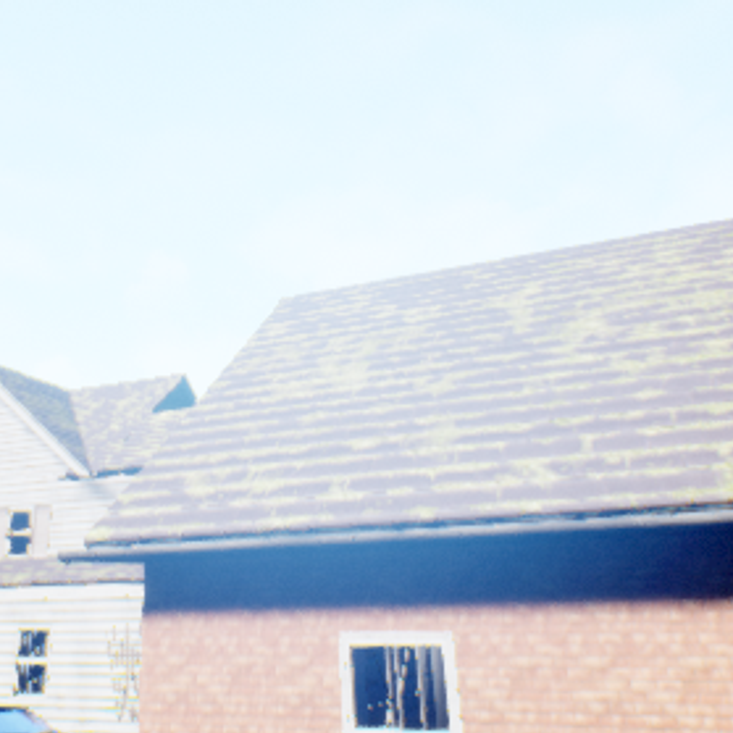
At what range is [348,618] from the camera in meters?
8.11

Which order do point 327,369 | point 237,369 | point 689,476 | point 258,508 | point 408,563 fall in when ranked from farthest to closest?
point 237,369
point 327,369
point 258,508
point 408,563
point 689,476

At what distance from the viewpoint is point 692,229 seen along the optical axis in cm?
1292

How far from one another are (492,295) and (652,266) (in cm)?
216

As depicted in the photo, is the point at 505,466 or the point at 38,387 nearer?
the point at 505,466

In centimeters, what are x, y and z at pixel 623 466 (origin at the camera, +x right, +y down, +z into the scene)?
(216, 78, 784)

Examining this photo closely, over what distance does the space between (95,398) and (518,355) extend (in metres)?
25.7

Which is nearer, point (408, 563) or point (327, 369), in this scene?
point (408, 563)

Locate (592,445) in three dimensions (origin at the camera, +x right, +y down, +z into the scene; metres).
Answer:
(2.01, 0.65, 8.26)

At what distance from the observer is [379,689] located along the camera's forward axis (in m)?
15.0

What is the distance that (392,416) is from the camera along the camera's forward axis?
32.0 feet

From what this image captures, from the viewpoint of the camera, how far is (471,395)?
976cm

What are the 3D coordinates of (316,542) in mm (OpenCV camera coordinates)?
(-492, 1517, 7904)

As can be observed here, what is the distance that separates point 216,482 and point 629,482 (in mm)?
4179

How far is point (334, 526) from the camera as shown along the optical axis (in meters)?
8.09

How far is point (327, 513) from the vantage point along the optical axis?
8244mm

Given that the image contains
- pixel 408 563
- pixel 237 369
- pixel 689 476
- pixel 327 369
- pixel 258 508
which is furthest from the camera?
pixel 237 369

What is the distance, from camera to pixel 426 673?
1728 cm

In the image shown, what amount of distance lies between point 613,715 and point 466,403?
332 cm

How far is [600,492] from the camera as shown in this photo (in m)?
7.57

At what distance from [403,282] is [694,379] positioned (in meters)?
6.03

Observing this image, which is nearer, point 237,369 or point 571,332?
point 571,332

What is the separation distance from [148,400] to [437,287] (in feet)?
66.0
